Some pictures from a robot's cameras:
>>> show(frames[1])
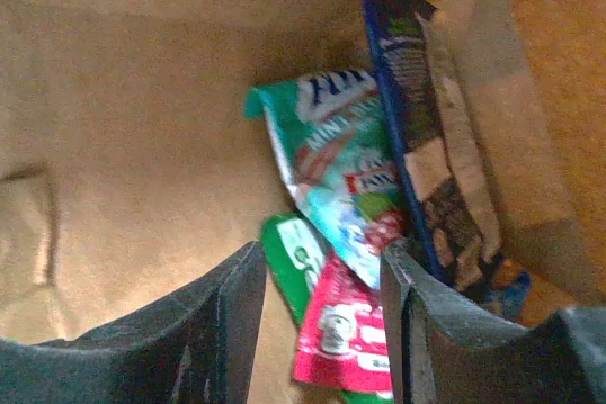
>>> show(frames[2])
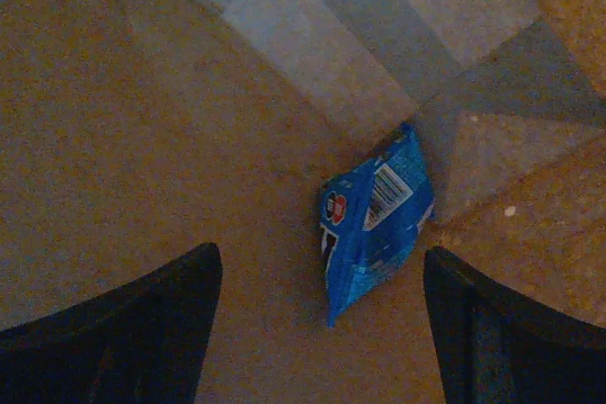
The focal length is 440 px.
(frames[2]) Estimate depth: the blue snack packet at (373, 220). That's 9.7 inches.
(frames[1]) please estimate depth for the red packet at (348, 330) The red packet at (348, 330) sits about 9.6 inches away.
